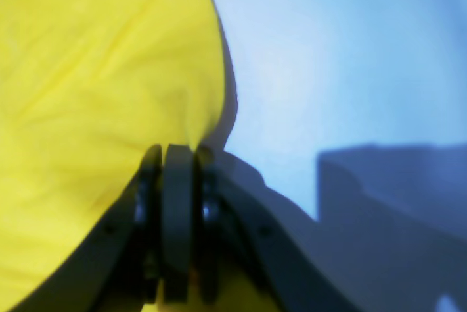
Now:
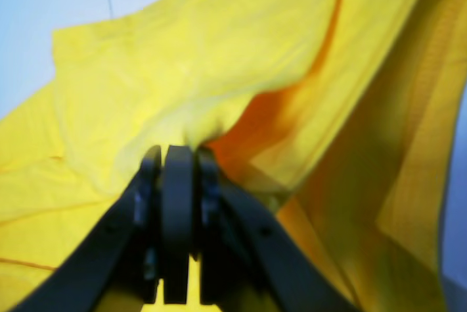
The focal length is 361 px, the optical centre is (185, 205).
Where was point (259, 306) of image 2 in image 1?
on the gripper
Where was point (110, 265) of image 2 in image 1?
on the gripper
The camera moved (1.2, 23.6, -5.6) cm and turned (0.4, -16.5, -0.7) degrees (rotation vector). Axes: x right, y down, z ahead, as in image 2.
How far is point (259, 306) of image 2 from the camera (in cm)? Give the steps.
Match in image 1: it moves with the camera, so can't triangulate
Depth by eye ≈ 7.5 cm
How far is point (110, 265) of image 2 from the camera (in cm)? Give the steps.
Match in image 1: it moves with the camera, so can't triangulate
Depth by eye ≈ 7.4 cm
